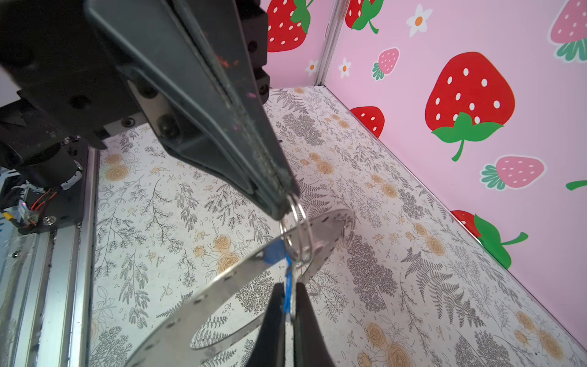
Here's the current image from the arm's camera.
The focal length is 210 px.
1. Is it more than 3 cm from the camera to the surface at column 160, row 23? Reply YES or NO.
YES
